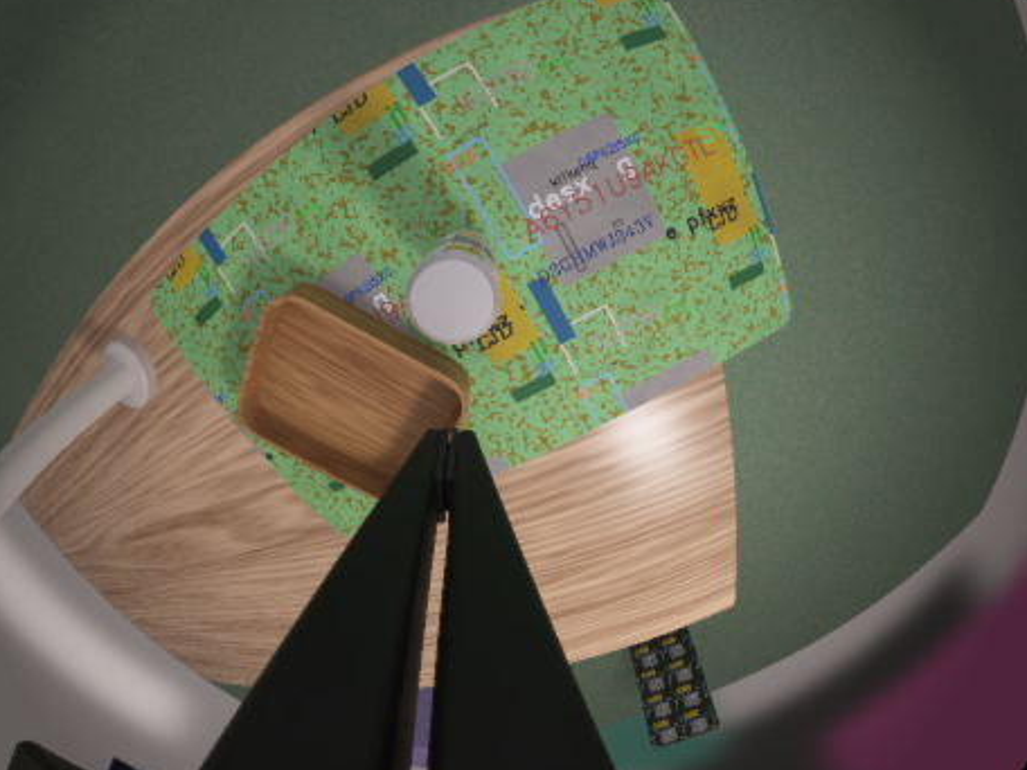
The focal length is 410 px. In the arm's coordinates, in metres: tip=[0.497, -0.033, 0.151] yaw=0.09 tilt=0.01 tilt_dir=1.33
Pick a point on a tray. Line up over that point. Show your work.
Tray: pixel (345, 388)
Where the gripper would land: (466, 334)
Offset right in the picture ~ -0.126 m
Offset up in the picture ~ -0.103 m
Picture right, in the arm's axes = (cos(yaw), sin(yaw)) = (cos(0.09), sin(0.09)) = (0.996, 0.090)
Picture up, in the arm's axes = (-sin(yaw), cos(yaw)) = (-0.090, 0.996)
Move = offset right * picture right + offset up * picture up = -0.126 * (0.996, 0.090) + (-0.103) * (-0.090, 0.996) = (-0.116, -0.114) m
Target = tip + move = (0.497, -0.033) + (-0.116, -0.114) = (0.381, -0.147) m
Distance to move = sqrt((-0.116)**2 + (-0.114)**2) = 0.163 m
Lined up to begin with (within 0.02 m)? 0.163 >= 0.02, so no
